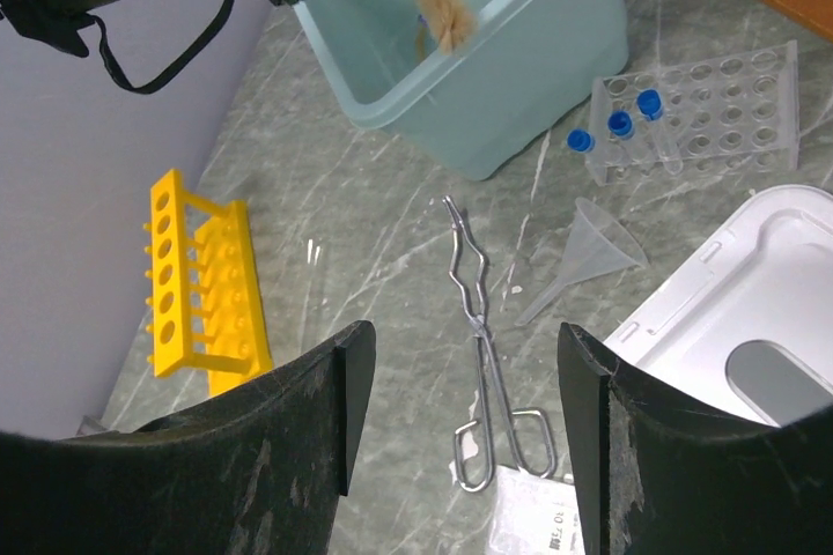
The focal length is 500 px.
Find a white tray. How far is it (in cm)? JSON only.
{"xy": [818, 289], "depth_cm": 28.4}
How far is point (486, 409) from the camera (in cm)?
37.4
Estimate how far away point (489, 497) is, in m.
0.352
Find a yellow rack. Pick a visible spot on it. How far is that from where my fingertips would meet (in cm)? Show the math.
Where the fingertips would meet: at (465, 338), depth ≈ 14.9 cm
Yellow rack: at (205, 278), depth ≈ 57.1 cm
Ahead = object depth - fingertip depth = 57.1 - 14.9 = 42.2 cm
Right of the fingertips ≈ -31.4 cm
Down from the fingertips ≈ -1.5 cm
Total distance = √(ahead² + right² + down²) = √(42.2² + (-31.4)² + (-1.5)²) = 52.6 cm
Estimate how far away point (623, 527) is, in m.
0.081
